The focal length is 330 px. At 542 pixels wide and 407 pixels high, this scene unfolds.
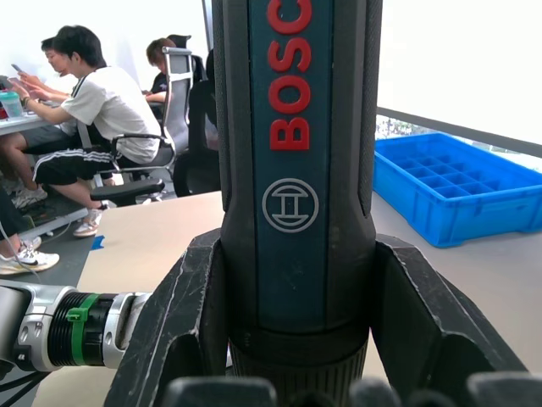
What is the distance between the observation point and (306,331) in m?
0.074

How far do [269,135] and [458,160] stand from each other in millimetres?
707

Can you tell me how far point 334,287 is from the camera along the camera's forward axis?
7.2cm

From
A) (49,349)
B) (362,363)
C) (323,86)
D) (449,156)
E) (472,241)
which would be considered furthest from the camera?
(449,156)

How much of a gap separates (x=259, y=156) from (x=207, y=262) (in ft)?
0.082

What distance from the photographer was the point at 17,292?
0.261m

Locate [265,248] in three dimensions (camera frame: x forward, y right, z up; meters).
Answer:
(0.071, -0.001, -0.011)

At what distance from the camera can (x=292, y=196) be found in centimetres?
6.7

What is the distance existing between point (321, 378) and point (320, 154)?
0.169ft

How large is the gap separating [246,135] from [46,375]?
36.1 centimetres

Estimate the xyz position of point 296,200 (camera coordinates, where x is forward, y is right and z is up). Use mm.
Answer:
(67, 5, 0)

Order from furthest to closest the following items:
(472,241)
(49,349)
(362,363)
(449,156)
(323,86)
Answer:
(449,156), (472,241), (49,349), (362,363), (323,86)

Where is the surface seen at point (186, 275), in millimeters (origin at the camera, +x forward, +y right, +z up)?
(67, -17, -15)

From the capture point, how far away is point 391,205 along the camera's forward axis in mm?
615

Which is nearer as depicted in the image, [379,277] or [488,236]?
[379,277]

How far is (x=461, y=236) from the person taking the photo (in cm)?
49.8

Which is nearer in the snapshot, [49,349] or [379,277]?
[379,277]

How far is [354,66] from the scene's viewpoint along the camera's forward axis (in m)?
0.062

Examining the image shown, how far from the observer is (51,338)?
25.3 centimetres

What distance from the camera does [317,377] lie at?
7.6cm

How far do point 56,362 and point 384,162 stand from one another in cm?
55.8

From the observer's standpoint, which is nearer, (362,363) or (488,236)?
(362,363)

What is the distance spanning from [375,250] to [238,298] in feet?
0.112
